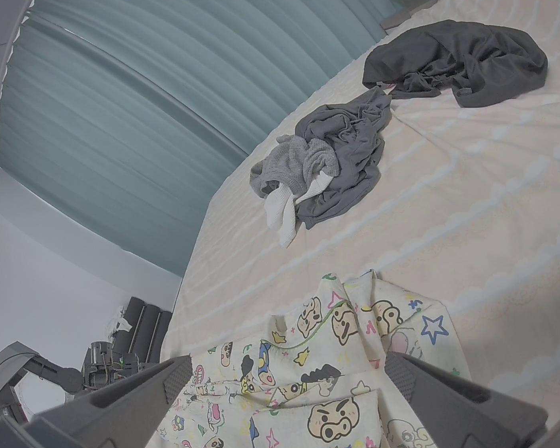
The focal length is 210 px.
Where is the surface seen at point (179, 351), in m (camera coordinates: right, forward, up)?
(-0.297, 0.490, -0.361)

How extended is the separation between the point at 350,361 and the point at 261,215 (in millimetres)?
455

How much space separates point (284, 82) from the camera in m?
1.223

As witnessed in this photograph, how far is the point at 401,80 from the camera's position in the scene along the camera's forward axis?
0.389m

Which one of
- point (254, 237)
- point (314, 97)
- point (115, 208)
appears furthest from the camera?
point (115, 208)

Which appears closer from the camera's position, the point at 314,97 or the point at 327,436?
the point at 327,436

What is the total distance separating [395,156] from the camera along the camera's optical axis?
300mm

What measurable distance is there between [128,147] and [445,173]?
1888mm

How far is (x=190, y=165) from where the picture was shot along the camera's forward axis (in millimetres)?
1527

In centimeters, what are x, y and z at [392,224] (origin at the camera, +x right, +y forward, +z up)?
(14.0, 23.8, 0.3)

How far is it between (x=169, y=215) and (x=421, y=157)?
1959 mm

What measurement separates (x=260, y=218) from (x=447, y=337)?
490 mm

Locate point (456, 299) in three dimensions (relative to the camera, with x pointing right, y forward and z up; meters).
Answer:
(0.156, 0.137, -0.061)

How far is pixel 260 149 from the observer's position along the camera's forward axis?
3.690 ft

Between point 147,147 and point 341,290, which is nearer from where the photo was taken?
point 341,290

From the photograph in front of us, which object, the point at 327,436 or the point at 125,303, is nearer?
the point at 327,436

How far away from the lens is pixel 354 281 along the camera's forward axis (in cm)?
20.2

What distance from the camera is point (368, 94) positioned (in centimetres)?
38.1

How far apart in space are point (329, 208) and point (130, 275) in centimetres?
230.9

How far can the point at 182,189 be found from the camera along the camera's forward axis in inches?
64.65

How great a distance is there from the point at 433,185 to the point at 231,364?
0.393m

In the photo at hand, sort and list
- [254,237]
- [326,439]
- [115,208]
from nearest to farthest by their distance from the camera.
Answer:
[326,439]
[254,237]
[115,208]

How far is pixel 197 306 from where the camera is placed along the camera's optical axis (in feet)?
1.862
